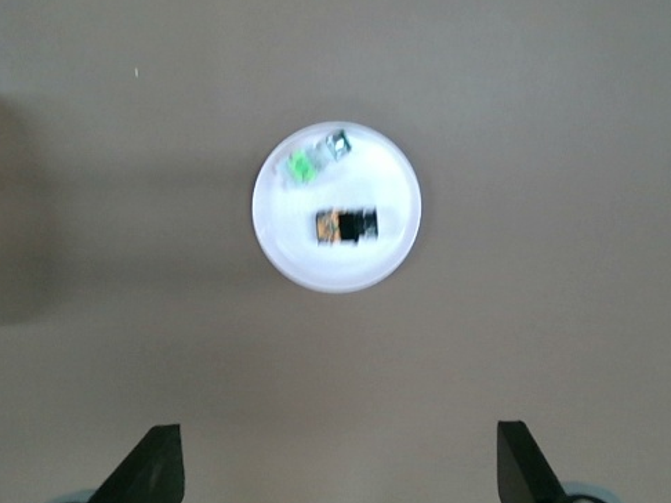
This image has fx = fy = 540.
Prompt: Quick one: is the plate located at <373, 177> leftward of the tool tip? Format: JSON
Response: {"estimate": false}

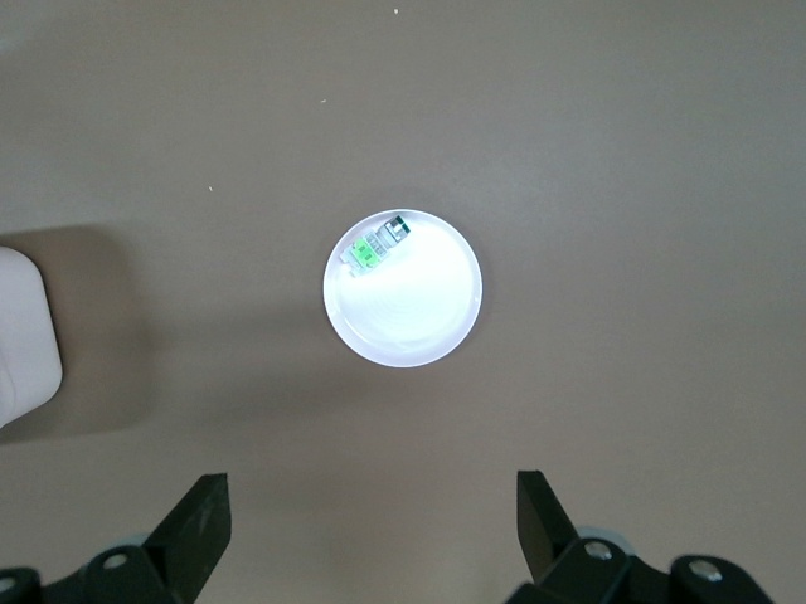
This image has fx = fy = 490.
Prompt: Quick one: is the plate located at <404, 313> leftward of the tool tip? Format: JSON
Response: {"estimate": false}

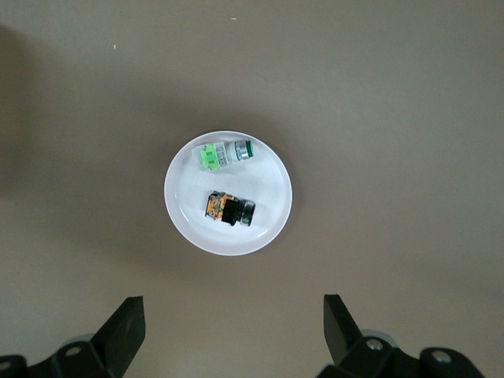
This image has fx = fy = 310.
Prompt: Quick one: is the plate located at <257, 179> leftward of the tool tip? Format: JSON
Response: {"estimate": false}

